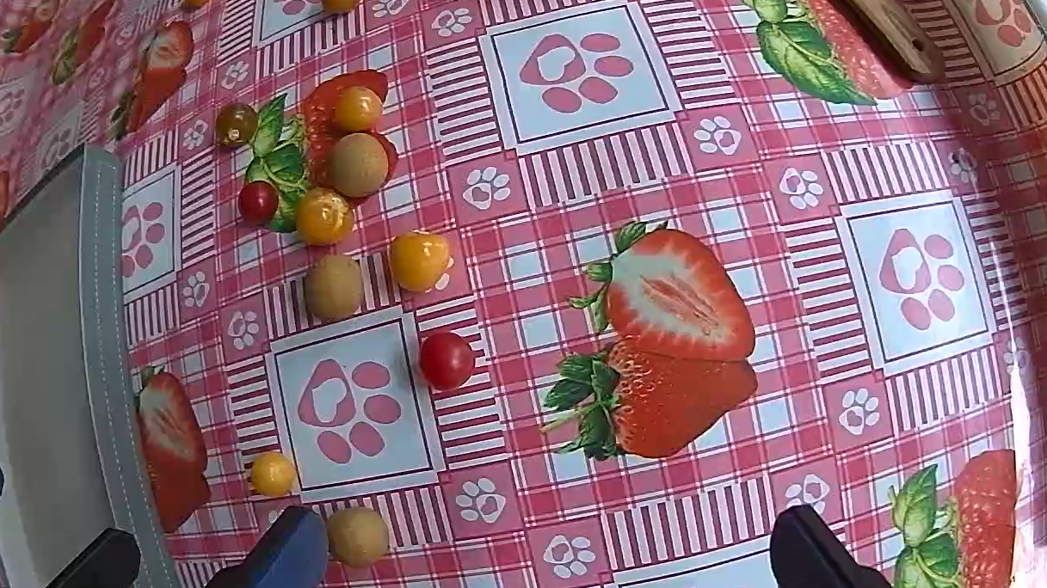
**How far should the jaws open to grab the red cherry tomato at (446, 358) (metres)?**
About 0.021 m

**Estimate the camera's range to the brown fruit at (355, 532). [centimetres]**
About 18.7 cm

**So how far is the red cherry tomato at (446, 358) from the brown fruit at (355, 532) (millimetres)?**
About 77 mm

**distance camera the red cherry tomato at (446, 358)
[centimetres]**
About 19.0 cm

